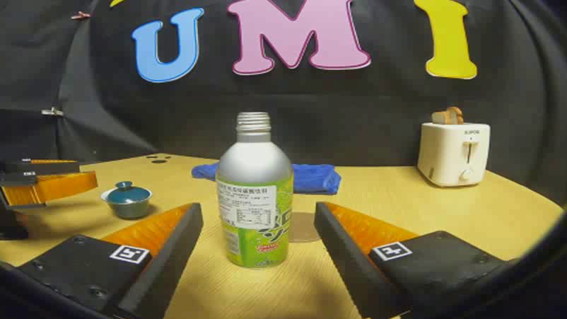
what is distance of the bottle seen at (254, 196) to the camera around 17.2 cm
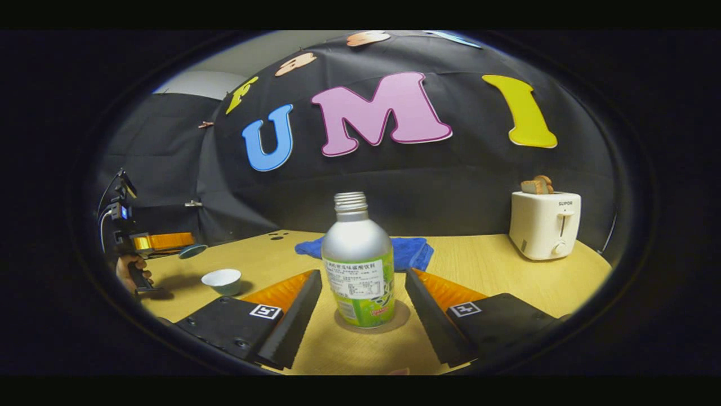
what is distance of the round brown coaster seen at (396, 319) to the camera around 18.6 cm
